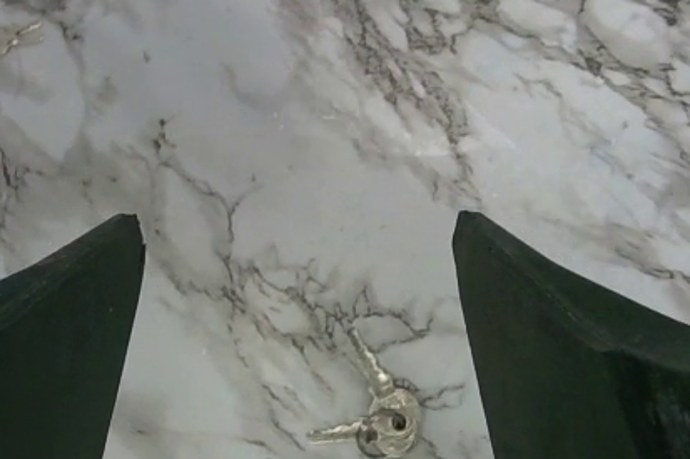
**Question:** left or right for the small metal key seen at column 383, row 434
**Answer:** Right.

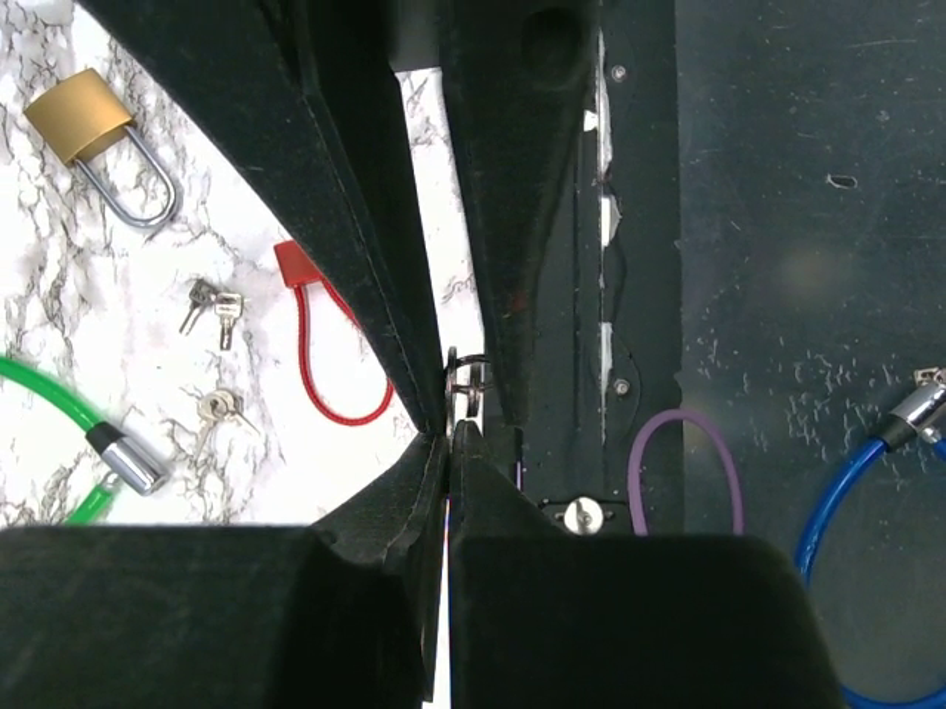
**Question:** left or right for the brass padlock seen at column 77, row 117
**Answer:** Left.

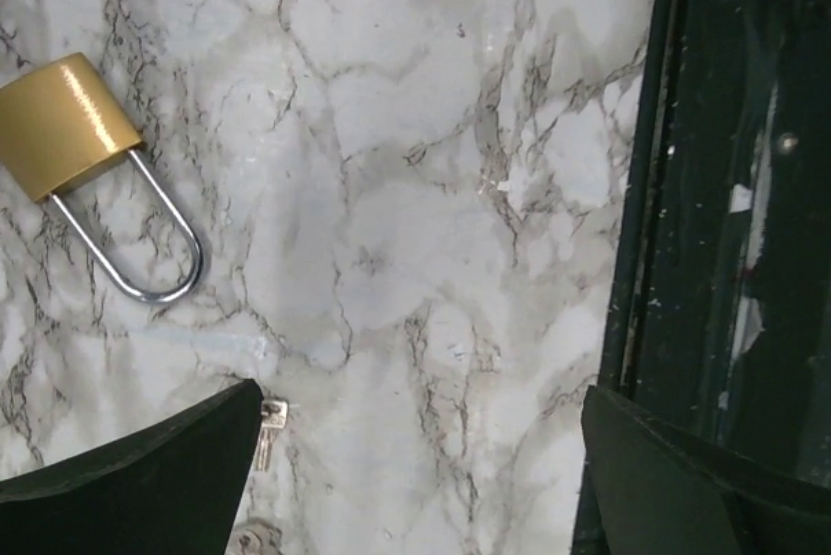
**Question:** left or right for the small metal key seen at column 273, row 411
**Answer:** Left.

